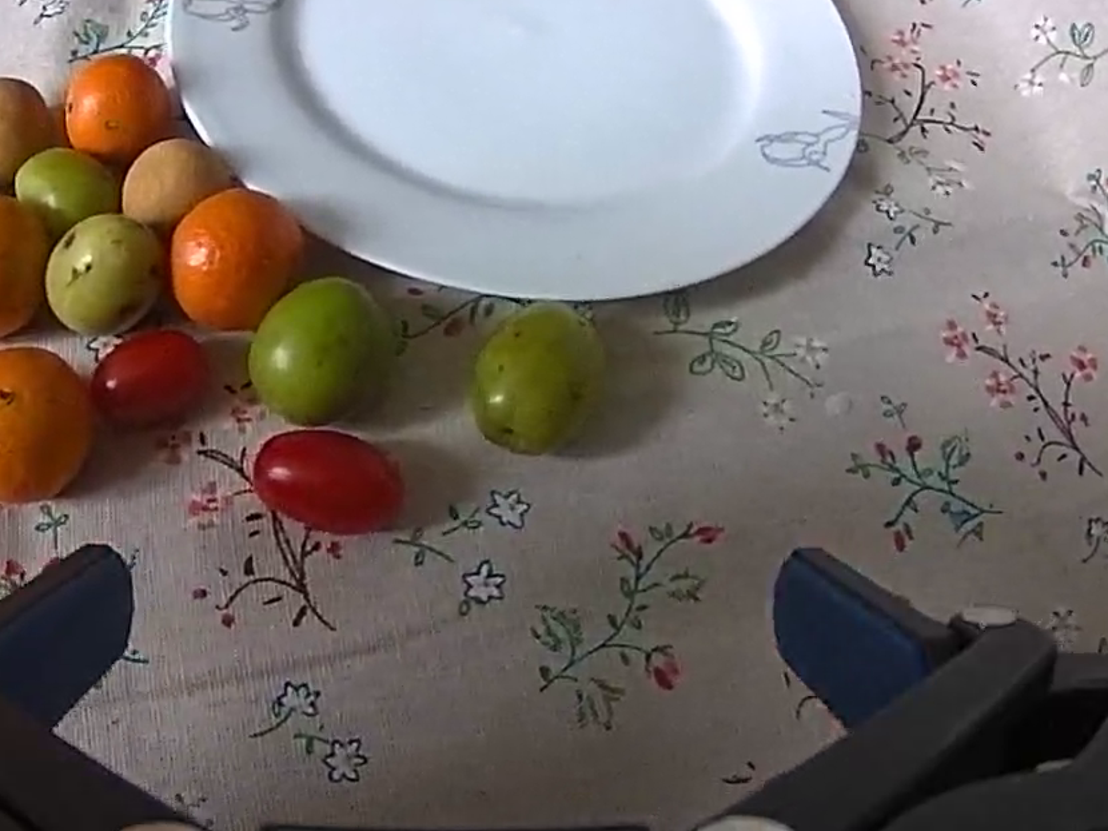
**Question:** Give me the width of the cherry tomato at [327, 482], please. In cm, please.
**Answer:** 2.1

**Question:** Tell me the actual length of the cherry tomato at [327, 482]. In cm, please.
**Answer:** 3.1

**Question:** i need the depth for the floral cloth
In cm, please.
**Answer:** 25.1

